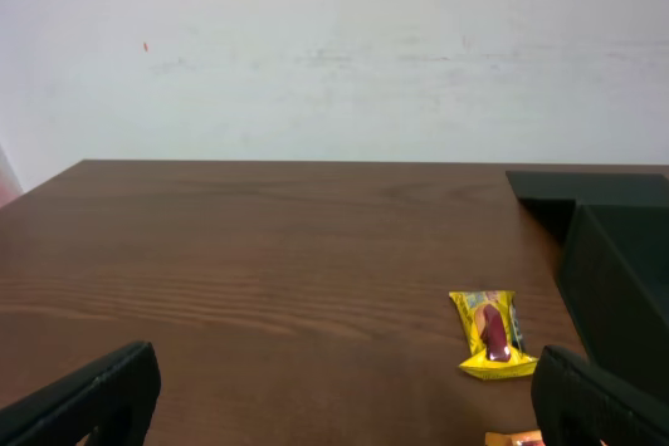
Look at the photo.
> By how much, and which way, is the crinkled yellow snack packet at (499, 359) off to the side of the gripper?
105 mm to the right
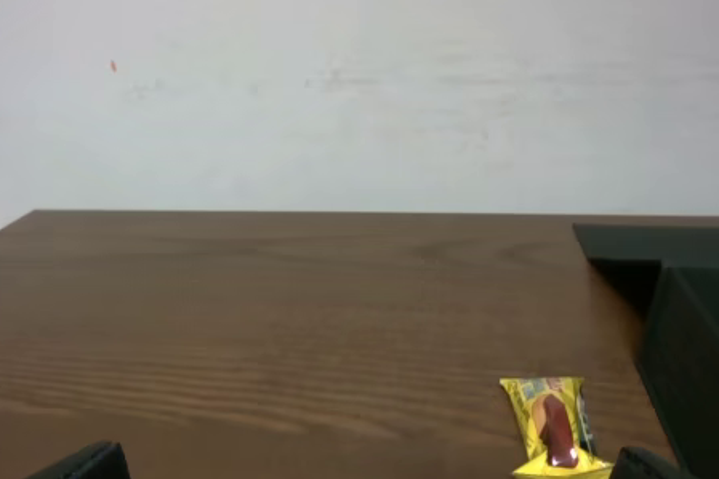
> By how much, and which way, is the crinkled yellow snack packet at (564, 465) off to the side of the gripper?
105 mm to the right
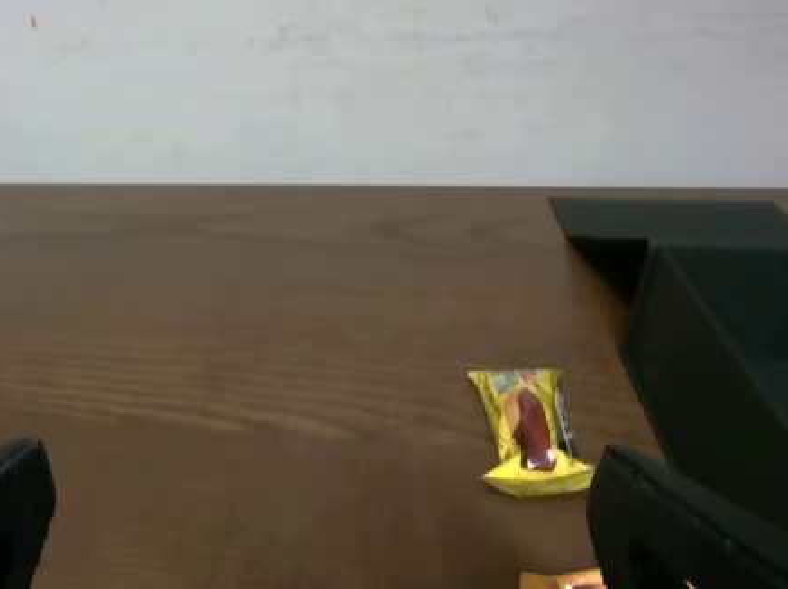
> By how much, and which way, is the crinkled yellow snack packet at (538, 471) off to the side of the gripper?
103 mm to the right
